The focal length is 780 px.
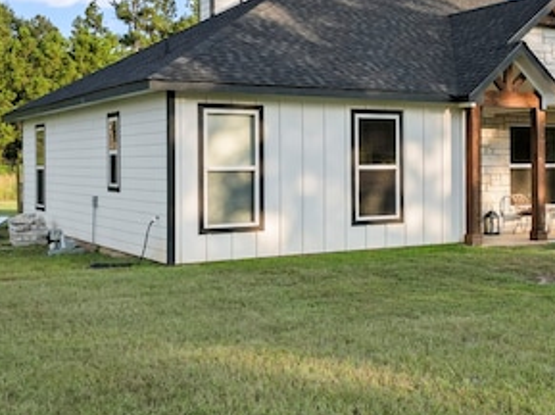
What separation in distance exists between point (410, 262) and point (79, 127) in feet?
23.1

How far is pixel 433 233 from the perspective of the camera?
12492mm

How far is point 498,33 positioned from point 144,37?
33.1 m

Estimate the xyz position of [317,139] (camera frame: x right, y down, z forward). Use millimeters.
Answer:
(602, -1009, 11561)

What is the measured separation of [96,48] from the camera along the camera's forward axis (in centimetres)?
4091

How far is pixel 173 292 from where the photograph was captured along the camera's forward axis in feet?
28.3

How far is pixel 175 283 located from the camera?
929cm

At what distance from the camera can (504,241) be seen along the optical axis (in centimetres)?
1271

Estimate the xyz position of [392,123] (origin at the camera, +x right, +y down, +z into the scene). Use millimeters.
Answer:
(1794, -1305, 12073)

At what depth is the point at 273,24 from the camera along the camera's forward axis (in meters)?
13.0

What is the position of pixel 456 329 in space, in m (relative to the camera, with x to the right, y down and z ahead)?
(1.46, 1.00, 6.33)

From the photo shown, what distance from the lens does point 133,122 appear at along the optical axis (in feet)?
39.3

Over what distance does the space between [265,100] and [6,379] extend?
660cm

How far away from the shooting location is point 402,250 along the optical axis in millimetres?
11808

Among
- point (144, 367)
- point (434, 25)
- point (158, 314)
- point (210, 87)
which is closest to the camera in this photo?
point (144, 367)

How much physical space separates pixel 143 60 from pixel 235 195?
155 inches

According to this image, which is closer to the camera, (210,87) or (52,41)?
(210,87)

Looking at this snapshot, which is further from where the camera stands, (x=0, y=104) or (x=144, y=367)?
(x=0, y=104)

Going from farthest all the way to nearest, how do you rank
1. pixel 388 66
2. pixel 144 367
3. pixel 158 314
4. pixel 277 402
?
pixel 388 66 > pixel 158 314 > pixel 144 367 > pixel 277 402

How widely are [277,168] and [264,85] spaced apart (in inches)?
47.9

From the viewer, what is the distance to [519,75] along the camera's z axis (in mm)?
12231

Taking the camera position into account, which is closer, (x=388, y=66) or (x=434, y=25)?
(x=388, y=66)

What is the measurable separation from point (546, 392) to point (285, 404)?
4.92 feet
